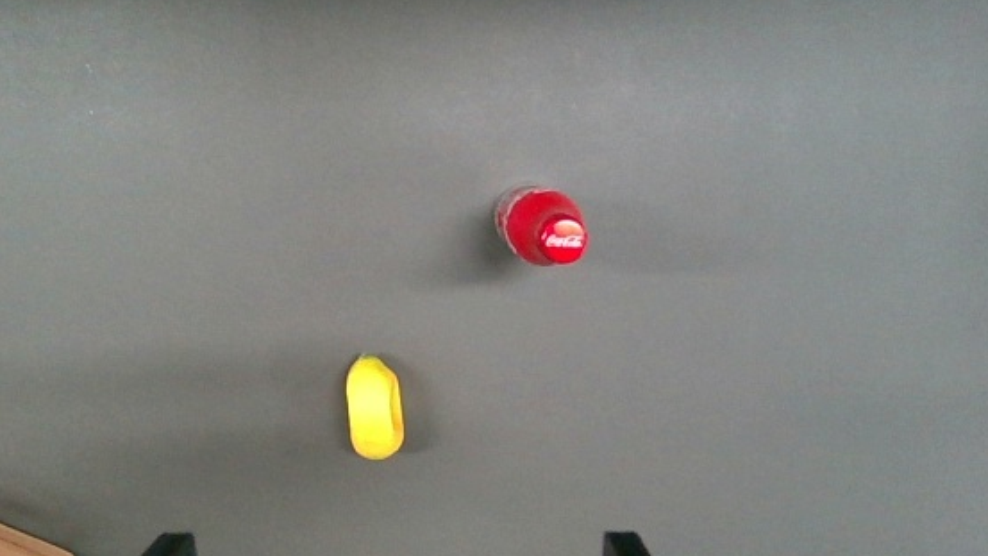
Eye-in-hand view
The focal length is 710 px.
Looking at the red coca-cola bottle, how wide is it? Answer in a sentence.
The width across the red coca-cola bottle works out to 5.5 centimetres.
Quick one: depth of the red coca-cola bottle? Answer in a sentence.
Judging by eye, the red coca-cola bottle is 44.9 centimetres from the camera.
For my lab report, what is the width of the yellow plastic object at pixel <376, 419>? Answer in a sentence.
Edge to edge, the yellow plastic object at pixel <376, 419> spans 3.9 centimetres.
